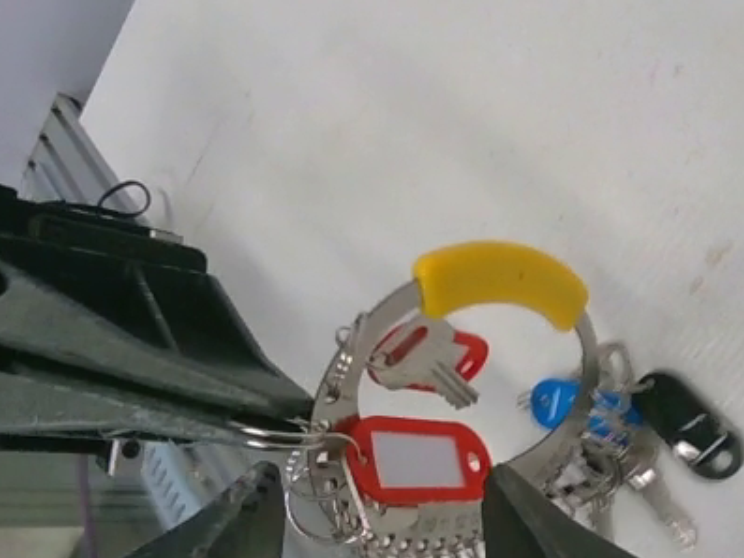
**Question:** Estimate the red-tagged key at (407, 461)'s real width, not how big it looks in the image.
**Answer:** Approximately 22 millimetres.

